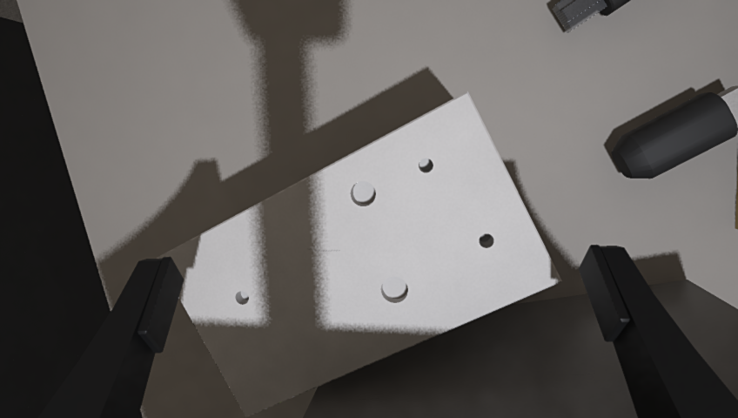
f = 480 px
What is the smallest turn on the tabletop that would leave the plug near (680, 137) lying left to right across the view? around 30°
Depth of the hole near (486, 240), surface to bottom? around 0.9 centimetres
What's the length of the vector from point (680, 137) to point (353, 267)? around 13.0 centimetres
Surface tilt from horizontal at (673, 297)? around 90°
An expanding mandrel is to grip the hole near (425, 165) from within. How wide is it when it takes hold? around 0.4 centimetres
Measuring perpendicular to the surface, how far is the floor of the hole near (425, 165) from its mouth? around 0.7 centimetres
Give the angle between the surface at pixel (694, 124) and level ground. around 5°
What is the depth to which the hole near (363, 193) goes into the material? around 0.5 centimetres
